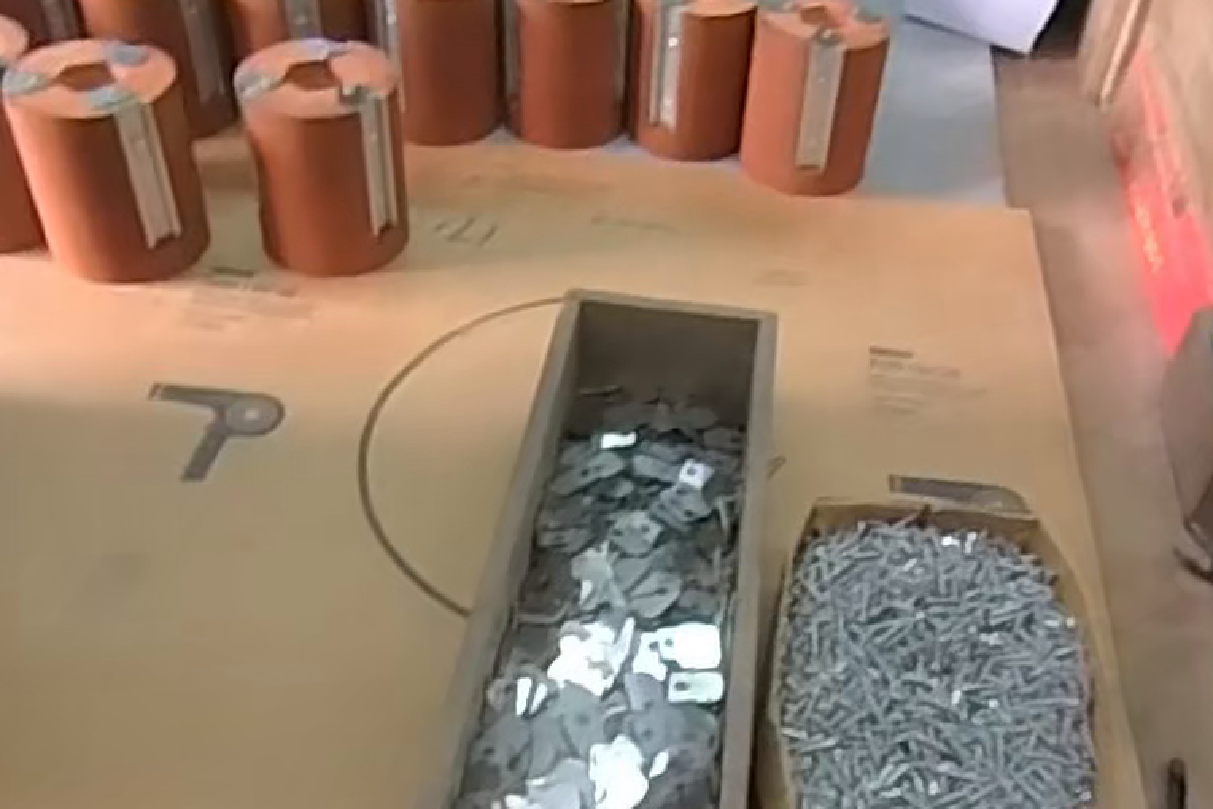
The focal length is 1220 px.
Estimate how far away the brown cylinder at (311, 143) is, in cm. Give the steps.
Opposite edges: (321, 37), (321, 277)
True size ≈ 12.8 cm
Size in pixels = 277 - 37 = 240 px
Distance = focal length × true size / size in pixels = 1220 × 12.8 / 240 = 65.1 cm
